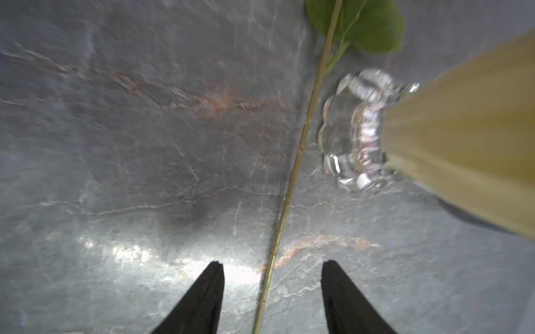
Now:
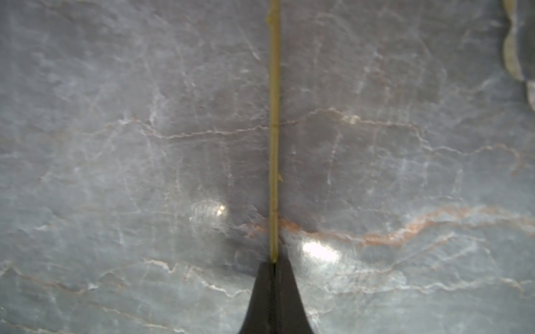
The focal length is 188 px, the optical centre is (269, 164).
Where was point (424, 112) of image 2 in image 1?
[287, 187]
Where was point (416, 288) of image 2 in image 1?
[294, 294]
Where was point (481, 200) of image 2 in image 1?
[320, 232]
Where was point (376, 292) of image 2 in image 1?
[270, 304]
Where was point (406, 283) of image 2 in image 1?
[288, 292]
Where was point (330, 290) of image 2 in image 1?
[238, 312]
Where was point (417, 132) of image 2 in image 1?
[285, 198]
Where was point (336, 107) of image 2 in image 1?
[237, 185]
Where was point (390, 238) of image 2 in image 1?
[276, 264]
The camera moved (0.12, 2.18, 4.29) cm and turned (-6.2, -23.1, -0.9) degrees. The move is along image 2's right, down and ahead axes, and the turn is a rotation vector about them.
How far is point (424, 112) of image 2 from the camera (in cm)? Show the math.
Match in image 1: (287, 187)
Lens distortion: small
Without the rotation = (287, 187) rotated by (6.2, 23.1, 0.9) degrees = (371, 169)
Shift in y = 169 - 112 = 57 px
Pixels from centre = 169 - 164 = 5 px
Depth = (focal length × move down - pixels from centre × move ahead) / shift = (188 × 2.18 - 5 × 4.29) / 57 = (409.84 - 21.45) / 57 = 388.39 / 57 = 6.8 cm
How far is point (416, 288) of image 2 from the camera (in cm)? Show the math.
Match in image 1: (294, 294)
Lens distortion: small, but non-square pixels can throw off triangulation
Depth ≈ 9.8 cm
